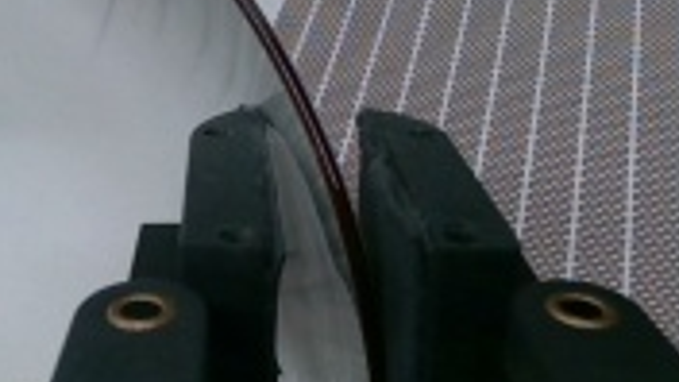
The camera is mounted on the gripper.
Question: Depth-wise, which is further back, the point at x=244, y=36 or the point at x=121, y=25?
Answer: The point at x=121, y=25 is farther.

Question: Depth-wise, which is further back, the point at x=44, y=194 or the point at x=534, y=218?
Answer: The point at x=534, y=218 is farther.

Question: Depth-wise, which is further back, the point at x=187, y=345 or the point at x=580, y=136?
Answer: The point at x=580, y=136 is farther.

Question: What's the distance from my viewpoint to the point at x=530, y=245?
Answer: About 22 cm from the camera.

